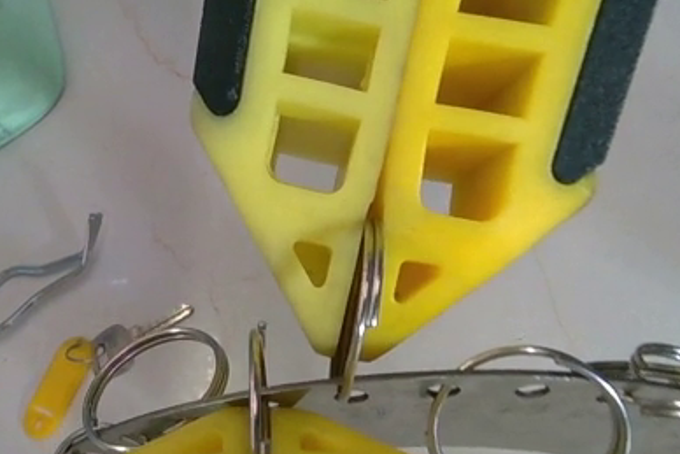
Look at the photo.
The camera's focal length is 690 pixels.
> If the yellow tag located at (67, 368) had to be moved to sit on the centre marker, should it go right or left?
Right
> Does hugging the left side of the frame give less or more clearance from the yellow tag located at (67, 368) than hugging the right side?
Less
